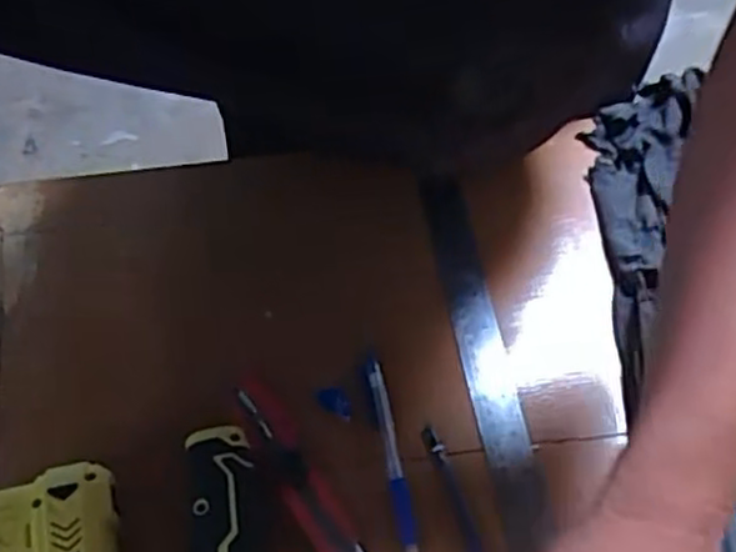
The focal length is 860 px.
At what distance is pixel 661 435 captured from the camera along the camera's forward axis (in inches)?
12.87

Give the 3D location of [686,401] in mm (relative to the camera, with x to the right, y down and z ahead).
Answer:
(119, 47, 327)

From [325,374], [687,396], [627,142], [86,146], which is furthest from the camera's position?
[86,146]

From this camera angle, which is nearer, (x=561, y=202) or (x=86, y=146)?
(x=561, y=202)

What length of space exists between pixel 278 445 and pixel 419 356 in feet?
0.359

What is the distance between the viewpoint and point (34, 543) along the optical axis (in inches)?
17.82

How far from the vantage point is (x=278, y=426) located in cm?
52.9

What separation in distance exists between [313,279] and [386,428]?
12.1 centimetres

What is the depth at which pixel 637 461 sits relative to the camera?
0.331 m

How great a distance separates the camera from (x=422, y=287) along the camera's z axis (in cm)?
59.1

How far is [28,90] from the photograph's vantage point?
1647 mm

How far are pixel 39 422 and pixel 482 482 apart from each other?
0.281 m

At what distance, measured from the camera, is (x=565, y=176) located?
645mm

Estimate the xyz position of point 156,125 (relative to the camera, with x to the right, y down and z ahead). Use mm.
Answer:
(-415, -294, 1709)

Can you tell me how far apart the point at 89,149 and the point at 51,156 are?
0.071 metres

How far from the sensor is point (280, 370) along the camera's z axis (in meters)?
0.552

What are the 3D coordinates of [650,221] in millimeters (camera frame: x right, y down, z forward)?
(188, -36, 592)

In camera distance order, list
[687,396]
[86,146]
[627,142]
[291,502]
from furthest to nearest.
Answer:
[86,146], [627,142], [291,502], [687,396]

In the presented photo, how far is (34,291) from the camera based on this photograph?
0.581 metres

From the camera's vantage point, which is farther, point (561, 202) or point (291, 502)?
point (561, 202)

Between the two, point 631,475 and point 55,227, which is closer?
point 631,475

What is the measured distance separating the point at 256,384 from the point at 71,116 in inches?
50.40

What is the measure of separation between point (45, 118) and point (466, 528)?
140.7 cm
